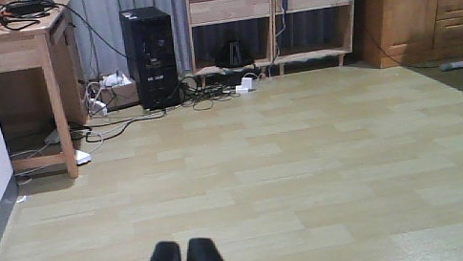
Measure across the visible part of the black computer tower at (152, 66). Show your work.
Real span ≈ 66.1 cm
Edges: (143, 8), (159, 108)
Apparent span = √((159 - 143)² + (108 - 8)²) = 101 px
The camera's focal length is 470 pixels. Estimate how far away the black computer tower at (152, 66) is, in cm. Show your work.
Depth = focal length · real span / apparent span = 470 · 66.1 / 101 = 307.6 cm
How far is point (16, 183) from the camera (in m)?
2.261
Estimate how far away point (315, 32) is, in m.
3.755
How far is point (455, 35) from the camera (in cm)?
335.6
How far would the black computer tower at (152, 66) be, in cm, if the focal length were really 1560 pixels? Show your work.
Depth = focal length · real span / apparent span = 1560 · 66.1 / 101 = 1021.0 cm
